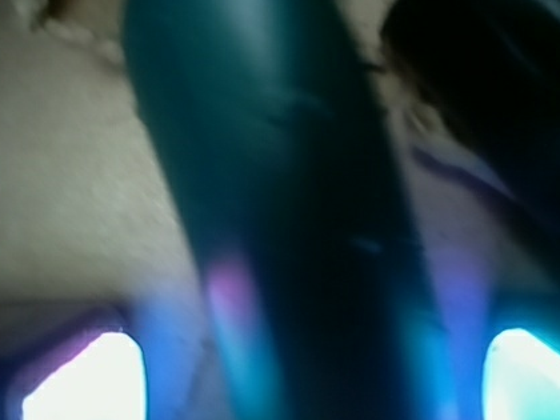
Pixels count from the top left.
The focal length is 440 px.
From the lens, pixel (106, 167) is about 6.3 centimeters away.
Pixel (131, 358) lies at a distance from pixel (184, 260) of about 1.6 centimeters.
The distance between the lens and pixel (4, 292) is 6.4 centimeters.
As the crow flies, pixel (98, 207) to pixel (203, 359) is 2.6 centimeters.
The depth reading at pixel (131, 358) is 6.3 centimeters.
